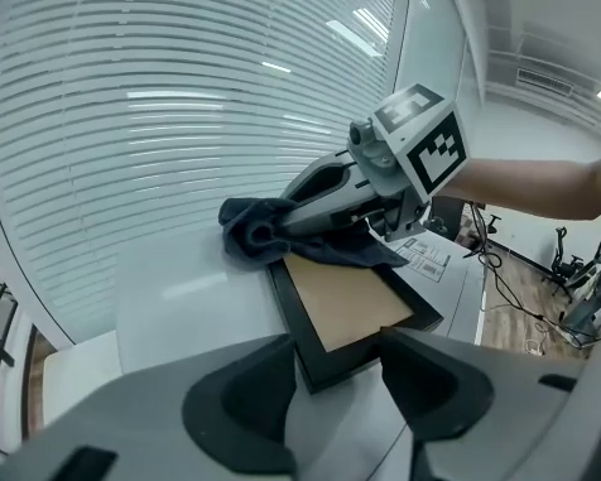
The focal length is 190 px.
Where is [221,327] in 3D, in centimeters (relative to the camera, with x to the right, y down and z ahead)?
(-5.6, 6.0, 12.5)

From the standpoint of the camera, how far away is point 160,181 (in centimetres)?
32.4

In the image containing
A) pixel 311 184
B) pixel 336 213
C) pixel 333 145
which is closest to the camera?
pixel 336 213

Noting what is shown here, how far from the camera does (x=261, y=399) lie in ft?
0.212

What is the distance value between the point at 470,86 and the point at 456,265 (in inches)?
89.83

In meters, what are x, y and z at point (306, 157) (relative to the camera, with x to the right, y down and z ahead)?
(0.012, -0.234, 0.509)

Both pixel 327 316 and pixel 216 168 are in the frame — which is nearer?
pixel 327 316

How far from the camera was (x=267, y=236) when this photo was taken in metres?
0.176

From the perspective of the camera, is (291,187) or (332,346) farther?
(291,187)

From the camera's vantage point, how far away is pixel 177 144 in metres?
0.313

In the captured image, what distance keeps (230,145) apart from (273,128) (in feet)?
0.369

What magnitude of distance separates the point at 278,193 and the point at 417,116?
1.409 ft

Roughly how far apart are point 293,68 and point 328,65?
0.122 m

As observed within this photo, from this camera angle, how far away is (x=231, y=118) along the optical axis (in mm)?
350

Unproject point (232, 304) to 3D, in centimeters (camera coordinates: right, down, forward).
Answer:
(-5.3, 5.0, 14.4)

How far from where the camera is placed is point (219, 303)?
0.143m

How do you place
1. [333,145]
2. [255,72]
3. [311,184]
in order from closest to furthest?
[311,184], [255,72], [333,145]

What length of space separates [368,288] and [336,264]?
0.046 meters

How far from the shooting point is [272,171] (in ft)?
1.533

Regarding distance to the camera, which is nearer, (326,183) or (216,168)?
(326,183)

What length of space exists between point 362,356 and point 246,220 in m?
0.139

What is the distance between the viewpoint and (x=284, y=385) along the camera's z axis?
79mm

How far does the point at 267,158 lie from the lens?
443 millimetres
